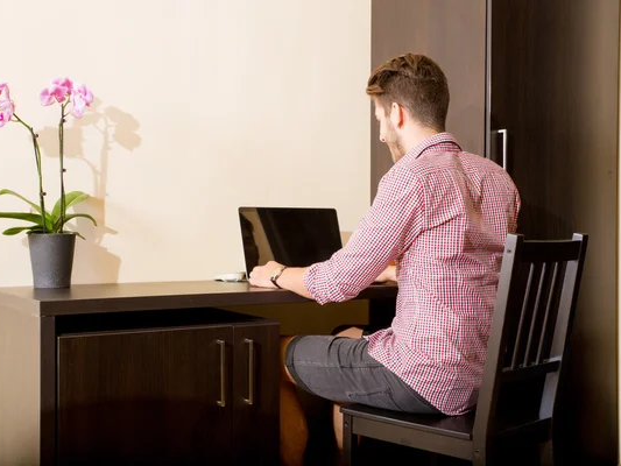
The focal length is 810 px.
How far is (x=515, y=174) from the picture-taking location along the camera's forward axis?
2.55 meters

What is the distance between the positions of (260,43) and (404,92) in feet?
2.50

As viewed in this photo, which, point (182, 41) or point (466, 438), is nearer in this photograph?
point (466, 438)

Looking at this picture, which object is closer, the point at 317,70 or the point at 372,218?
the point at 372,218

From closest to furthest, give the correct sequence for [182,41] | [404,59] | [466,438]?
[466,438] → [404,59] → [182,41]

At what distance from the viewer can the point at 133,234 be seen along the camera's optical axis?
2.48 m

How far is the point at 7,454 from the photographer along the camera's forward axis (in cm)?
202

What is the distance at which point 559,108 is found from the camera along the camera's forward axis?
2680 mm

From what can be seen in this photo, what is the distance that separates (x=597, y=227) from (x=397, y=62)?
110 cm

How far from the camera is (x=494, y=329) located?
1768 millimetres

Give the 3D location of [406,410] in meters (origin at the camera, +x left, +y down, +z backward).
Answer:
(-0.23, 0.43, -1.95)

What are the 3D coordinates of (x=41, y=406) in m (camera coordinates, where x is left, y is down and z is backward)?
(0.60, 0.38, -1.78)

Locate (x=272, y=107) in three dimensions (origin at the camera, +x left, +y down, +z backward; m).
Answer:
(0.13, -0.42, -2.73)

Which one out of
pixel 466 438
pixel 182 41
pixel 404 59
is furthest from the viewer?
pixel 182 41

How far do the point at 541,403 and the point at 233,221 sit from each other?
3.78ft

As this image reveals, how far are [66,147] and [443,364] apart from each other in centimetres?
127

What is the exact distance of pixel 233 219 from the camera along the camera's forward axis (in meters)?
2.66

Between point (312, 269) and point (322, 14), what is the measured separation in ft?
3.87

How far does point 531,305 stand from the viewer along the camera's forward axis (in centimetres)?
185

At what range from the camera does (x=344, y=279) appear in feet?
6.41

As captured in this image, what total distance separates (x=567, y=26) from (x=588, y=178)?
1.71 feet

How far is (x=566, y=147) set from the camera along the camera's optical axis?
8.87ft
